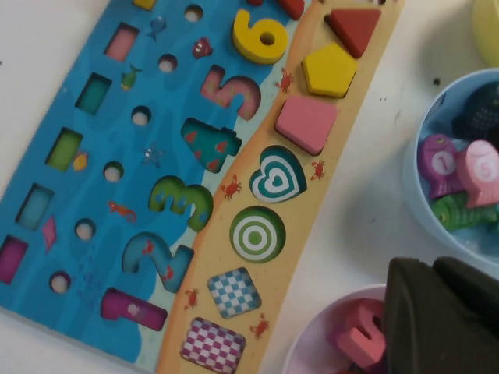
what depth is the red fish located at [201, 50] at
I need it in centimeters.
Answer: 31.2
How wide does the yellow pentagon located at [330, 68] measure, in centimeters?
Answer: 3.4
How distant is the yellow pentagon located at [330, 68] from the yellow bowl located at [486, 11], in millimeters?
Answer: 109
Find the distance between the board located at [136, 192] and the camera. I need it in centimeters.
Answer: 29.1
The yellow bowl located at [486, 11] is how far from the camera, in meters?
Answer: 0.312
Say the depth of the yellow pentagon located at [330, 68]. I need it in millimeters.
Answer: 308
